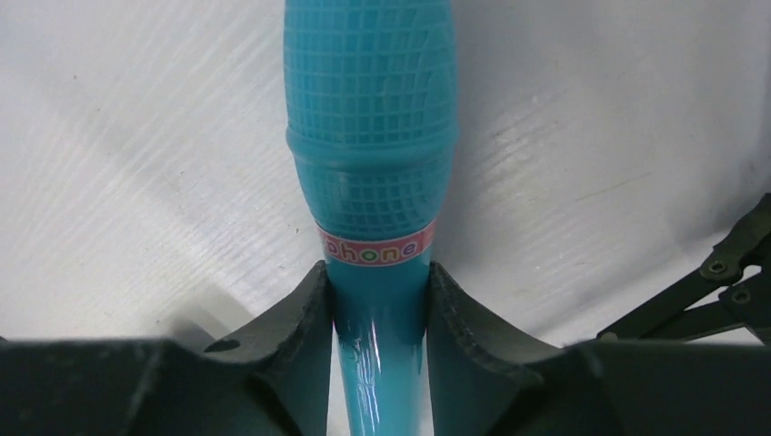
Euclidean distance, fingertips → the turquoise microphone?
3 inches
